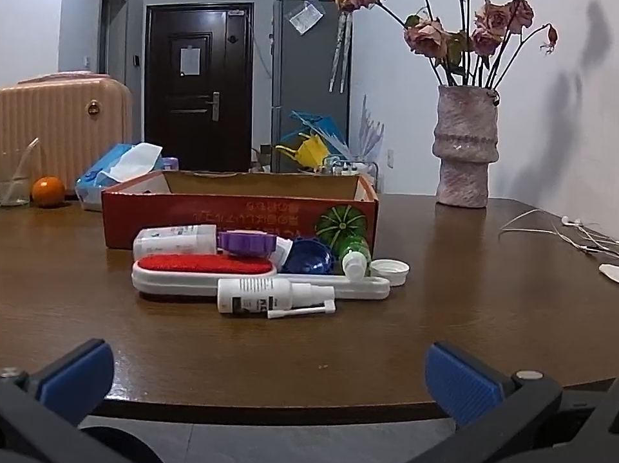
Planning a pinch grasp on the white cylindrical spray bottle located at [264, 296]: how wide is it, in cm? Approximately 3.4 centimeters.
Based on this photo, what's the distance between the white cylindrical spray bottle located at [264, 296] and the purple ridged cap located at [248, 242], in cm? Straight line: 7.2 centimeters.
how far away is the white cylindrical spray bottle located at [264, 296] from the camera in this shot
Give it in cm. Its depth is about 38.6 centimeters.
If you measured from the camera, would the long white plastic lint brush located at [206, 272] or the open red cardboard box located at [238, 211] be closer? Looks like the long white plastic lint brush.
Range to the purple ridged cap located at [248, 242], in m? The depth is 0.442 meters.
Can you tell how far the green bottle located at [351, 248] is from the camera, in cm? Looks like 47.7 centimeters.
